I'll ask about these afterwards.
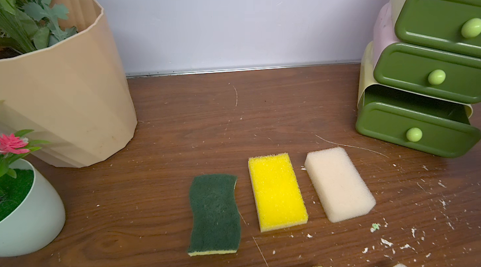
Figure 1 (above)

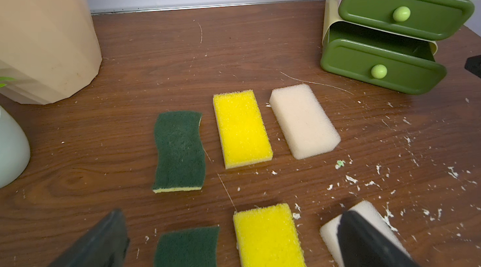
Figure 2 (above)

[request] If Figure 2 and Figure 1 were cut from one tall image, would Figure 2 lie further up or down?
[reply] down
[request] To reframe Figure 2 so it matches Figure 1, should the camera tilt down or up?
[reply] up
